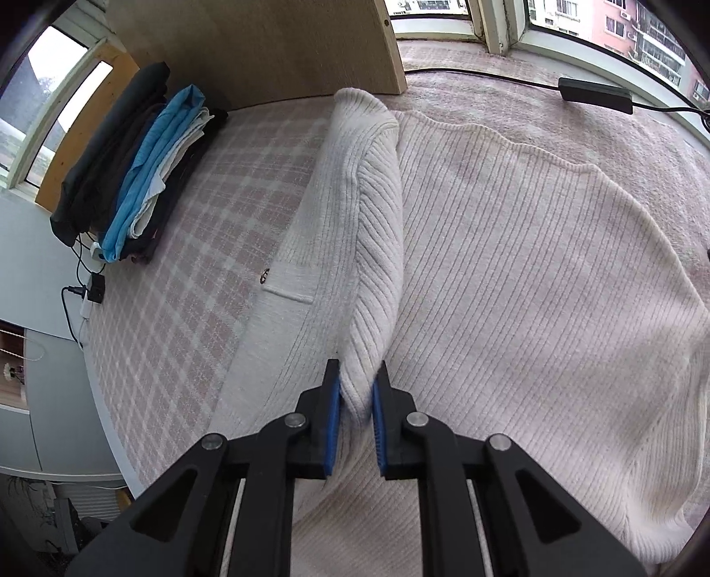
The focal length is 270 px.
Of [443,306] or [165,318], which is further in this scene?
[165,318]

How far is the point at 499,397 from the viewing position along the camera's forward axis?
0.376 feet

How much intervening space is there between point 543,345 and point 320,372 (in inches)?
4.72

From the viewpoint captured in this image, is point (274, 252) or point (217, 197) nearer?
point (274, 252)

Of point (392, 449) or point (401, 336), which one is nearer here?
point (392, 449)

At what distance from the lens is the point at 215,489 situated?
47 mm

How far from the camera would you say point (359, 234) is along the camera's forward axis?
13.5cm

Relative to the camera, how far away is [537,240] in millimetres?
125

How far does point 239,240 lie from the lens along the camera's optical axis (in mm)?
212

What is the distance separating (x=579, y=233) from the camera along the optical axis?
0.376 ft

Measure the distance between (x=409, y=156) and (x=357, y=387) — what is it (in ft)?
0.499

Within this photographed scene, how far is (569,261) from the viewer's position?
0.115m

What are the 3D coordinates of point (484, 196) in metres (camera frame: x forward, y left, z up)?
(0.144, -0.078, 0.058)

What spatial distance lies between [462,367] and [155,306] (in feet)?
1.023

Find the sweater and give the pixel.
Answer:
(510, 266)

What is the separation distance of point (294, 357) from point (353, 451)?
65 mm

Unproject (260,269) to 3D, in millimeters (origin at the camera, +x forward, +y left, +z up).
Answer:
(194, 70, 18)

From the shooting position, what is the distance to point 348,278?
0.470 feet
